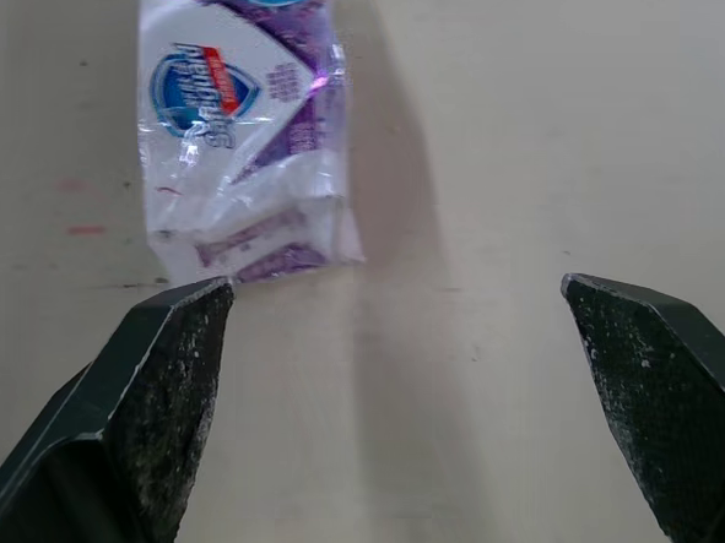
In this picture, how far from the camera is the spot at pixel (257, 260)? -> 14.1cm
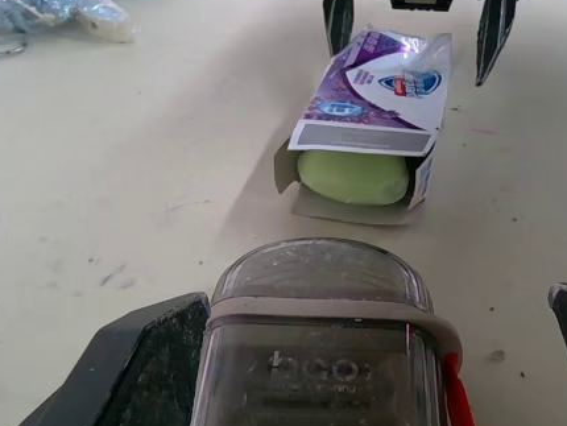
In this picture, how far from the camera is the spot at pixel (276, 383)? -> 12.3cm
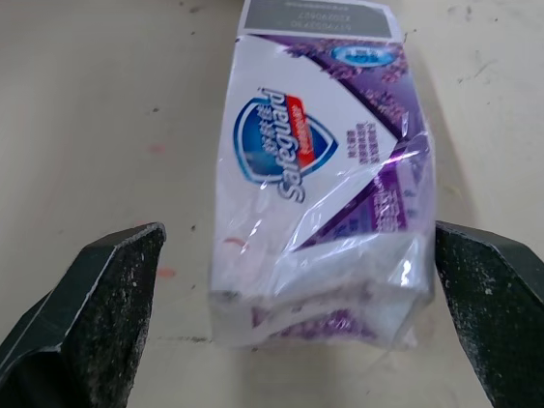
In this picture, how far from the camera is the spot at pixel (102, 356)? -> 6.5cm
